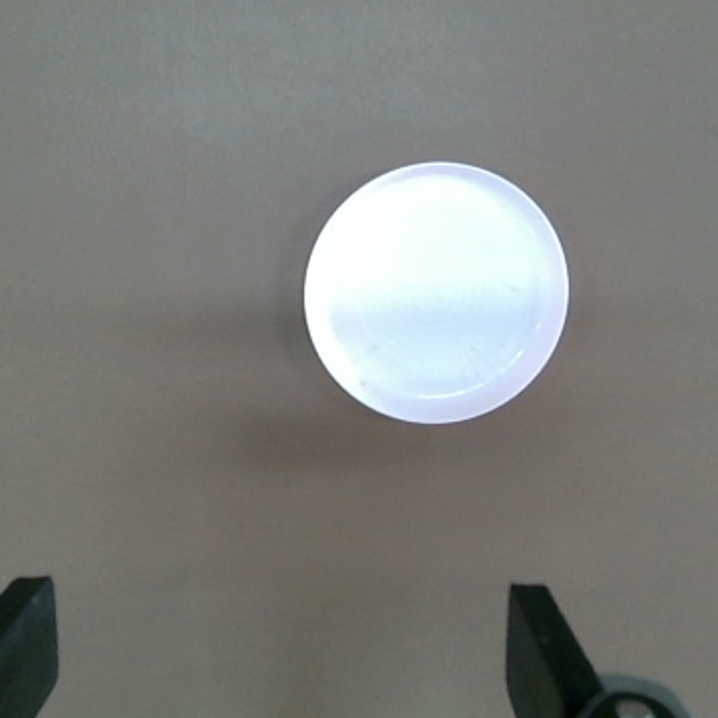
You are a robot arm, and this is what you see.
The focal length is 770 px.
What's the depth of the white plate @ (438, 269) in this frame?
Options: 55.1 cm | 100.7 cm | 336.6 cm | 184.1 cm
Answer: 55.1 cm
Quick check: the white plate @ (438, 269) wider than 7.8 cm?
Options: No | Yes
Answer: Yes
